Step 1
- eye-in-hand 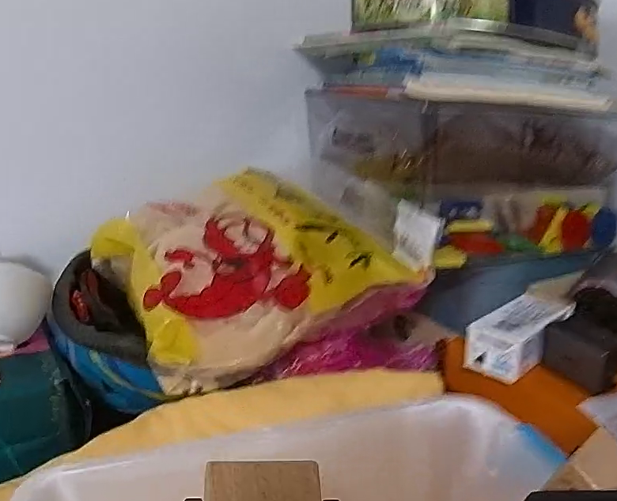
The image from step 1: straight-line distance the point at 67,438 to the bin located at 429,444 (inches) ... 11.9
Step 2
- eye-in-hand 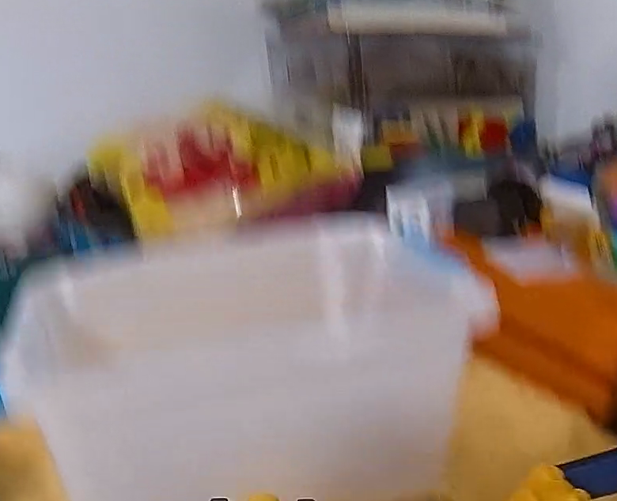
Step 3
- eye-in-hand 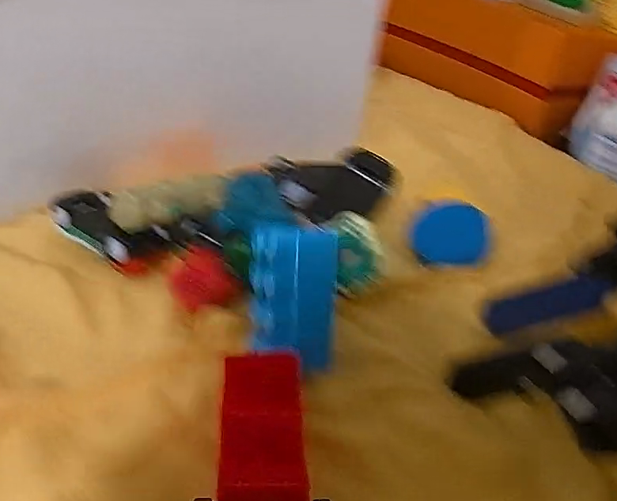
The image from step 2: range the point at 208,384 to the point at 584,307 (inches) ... 11.6
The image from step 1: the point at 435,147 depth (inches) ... 20.1
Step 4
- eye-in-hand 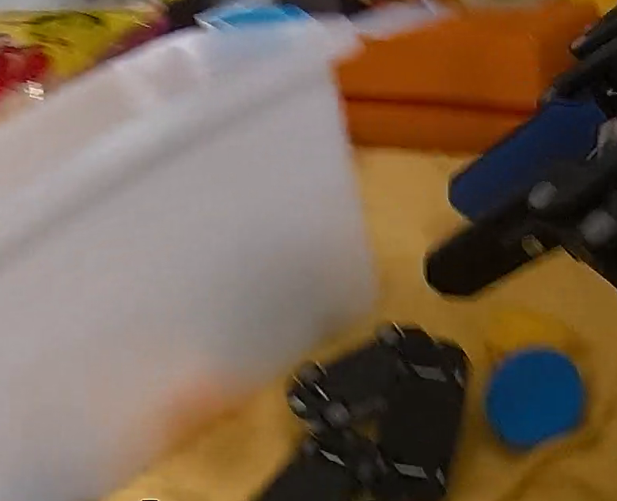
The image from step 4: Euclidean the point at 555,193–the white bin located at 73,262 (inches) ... 5.7
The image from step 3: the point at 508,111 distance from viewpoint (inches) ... 16.4
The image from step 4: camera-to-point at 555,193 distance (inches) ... 4.3
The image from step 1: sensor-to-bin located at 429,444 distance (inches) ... 12.4
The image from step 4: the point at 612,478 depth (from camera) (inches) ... 6.6
